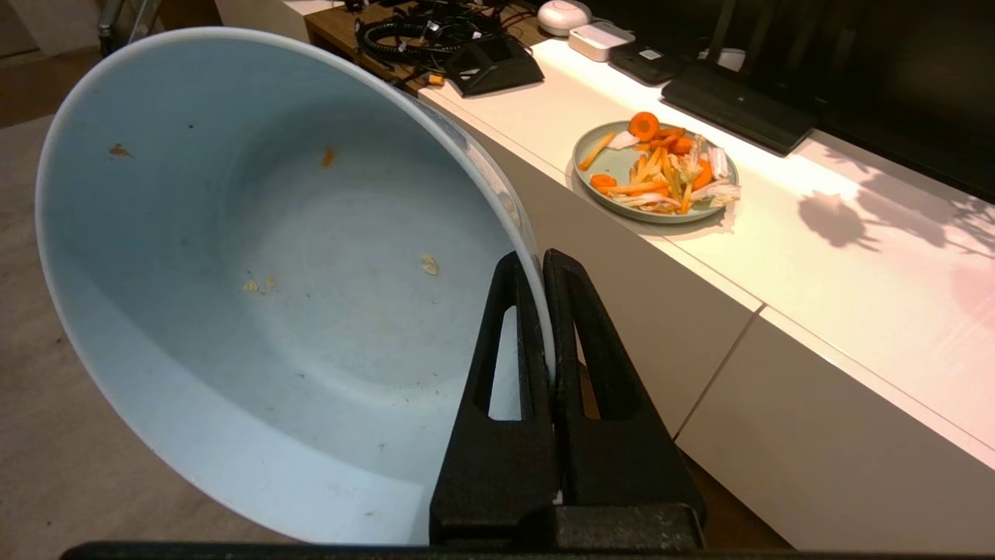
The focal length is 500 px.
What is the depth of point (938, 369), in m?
0.452
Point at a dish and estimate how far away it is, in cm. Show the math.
Pixel: (623, 169)
Edges: (579, 140), (728, 203)
Span in the image = √((728 - 579)² + (203 - 140)²) = 162 px
True span ≈ 19.9 cm
Distance = focal length × true span / span in the image = 500 × 19.9 / 162 = 61.4 cm
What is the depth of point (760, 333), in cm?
49.9
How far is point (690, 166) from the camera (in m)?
0.584
